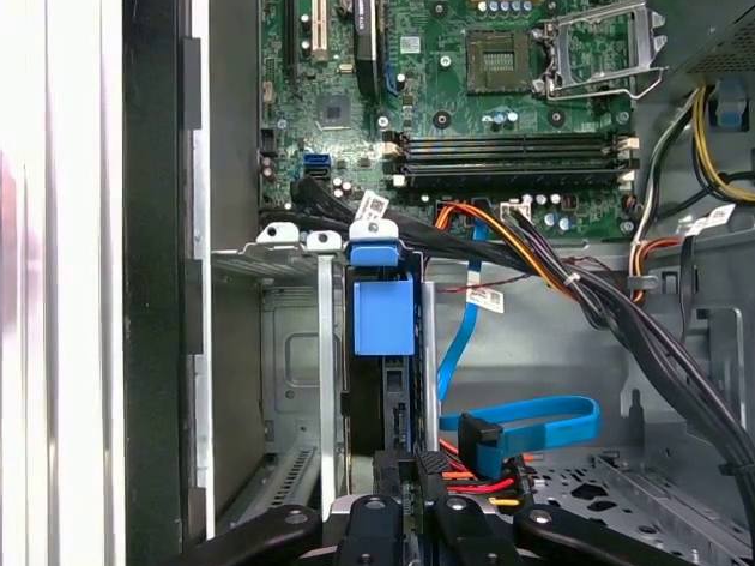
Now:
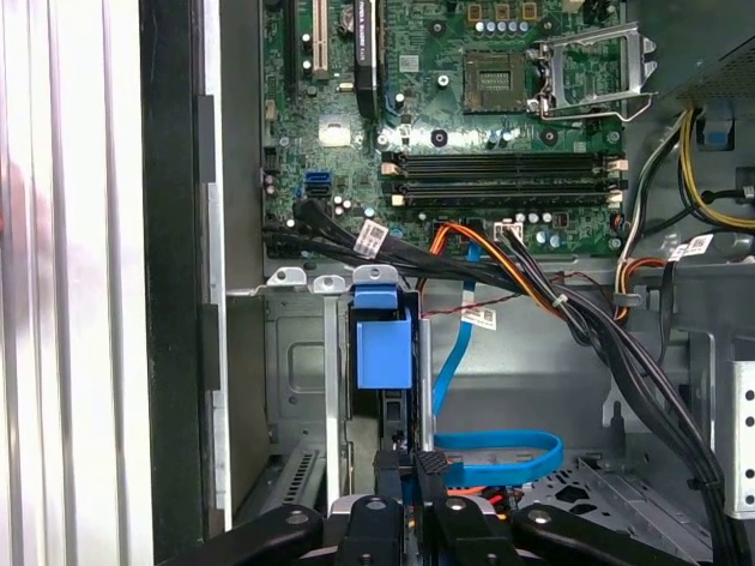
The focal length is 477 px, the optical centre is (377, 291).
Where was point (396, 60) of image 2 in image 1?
[397, 41]
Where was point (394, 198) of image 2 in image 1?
[396, 178]
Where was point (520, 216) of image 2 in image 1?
[527, 197]
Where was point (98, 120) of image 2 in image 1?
[93, 107]
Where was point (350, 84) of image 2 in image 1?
[350, 66]
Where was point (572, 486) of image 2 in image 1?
[588, 484]
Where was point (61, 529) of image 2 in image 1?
[43, 534]
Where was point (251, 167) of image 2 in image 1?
[247, 148]
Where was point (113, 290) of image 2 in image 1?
[104, 280]
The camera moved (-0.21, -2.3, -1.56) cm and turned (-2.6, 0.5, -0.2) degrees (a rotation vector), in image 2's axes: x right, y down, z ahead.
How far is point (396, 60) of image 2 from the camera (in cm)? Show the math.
Same point in image 1: (397, 41)
Lens distortion: small
With the camera's turn undone = (397, 41) rotated by (2.6, -0.5, 0.2) degrees = (394, 13)
Disparity in y = 13 - 60 = -47 px
Pixels from centre = 13 - 291 = -278 px
Depth = (focal length · move down - pixels from centre · move ahead) / disparity = (477 · (-2.3) - (-278) · (-1.56)) / (-47) = (-1097.1 - 433.68) / (-47) = -1530.78 / (-47) = 32.6 cm
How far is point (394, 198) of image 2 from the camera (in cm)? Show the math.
Same point in image 1: (396, 178)
Lens distortion: small
With the camera's turn undone = (396, 178) rotated by (2.6, -0.5, 0.2) degrees = (392, 155)
Disparity in y = 155 - 198 = -43 px
Pixels from centre = 155 - 291 = -136 px
Depth = (focal length · move down - pixels from centre · move ahead) / disparity = (477 · (-2.3) - (-136) · (-1.56)) / (-43) = (-1097.1 - 212.16) / (-43) = -1309.26 / (-43) = 30.4 cm
